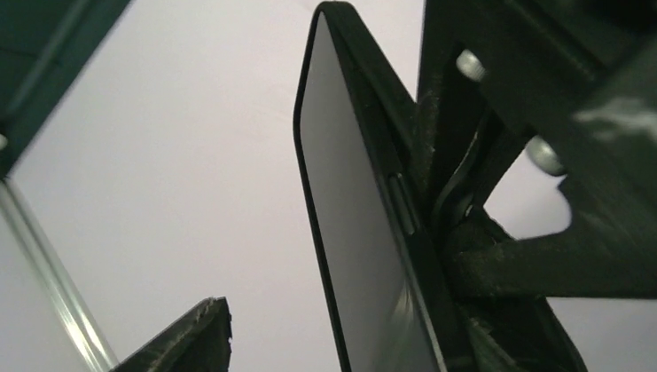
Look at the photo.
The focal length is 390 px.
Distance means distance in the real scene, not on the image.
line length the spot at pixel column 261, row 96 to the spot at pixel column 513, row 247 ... 45 centimeters.
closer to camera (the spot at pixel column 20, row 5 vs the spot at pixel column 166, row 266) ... The spot at pixel column 166, row 266.
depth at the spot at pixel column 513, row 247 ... 6 centimeters.
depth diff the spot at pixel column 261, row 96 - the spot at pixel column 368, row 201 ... 37 centimeters.
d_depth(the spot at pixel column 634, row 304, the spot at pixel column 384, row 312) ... 26 centimeters.
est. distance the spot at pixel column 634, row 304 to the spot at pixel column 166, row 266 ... 55 centimeters.
